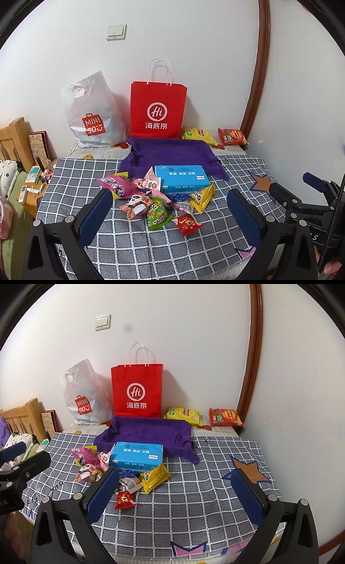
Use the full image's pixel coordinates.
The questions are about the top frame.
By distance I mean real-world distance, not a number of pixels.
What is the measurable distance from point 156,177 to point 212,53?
640 millimetres

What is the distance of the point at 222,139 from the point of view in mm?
743

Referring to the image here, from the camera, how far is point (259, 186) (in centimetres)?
44.3

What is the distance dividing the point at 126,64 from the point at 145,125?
306 millimetres

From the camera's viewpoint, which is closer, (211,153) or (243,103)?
(211,153)

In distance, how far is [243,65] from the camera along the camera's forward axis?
633mm

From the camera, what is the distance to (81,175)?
15.06 inches

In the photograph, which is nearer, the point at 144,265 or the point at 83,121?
the point at 144,265

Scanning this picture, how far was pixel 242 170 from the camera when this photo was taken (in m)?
0.531

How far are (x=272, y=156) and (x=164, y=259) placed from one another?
2.346 ft

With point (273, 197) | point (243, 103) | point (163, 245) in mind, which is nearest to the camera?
point (273, 197)

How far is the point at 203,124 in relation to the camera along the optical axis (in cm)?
78.1

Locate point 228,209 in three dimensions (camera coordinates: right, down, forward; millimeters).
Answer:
(172, 206, 352)

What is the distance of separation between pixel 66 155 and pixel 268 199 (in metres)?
1.078

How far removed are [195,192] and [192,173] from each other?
57mm

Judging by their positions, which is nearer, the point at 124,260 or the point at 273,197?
the point at 273,197

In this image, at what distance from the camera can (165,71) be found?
595 millimetres

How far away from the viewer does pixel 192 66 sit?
604mm

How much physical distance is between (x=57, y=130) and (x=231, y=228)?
0.927 meters

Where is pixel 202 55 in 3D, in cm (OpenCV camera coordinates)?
(15.1, -42.7, 57.8)

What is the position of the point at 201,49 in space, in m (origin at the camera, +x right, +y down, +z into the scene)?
(0.143, -0.452, 0.560)

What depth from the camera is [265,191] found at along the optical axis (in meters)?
0.416

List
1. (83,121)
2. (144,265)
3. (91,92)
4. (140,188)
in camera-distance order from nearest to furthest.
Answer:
(144,265) → (140,188) → (91,92) → (83,121)
